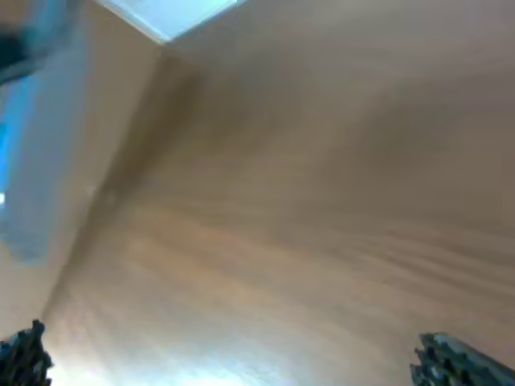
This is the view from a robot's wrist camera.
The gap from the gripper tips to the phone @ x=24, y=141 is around 0.14 m.
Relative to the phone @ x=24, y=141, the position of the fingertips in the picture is lower.
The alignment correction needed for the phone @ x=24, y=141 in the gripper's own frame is 0.09 m left and 0.03 m up.
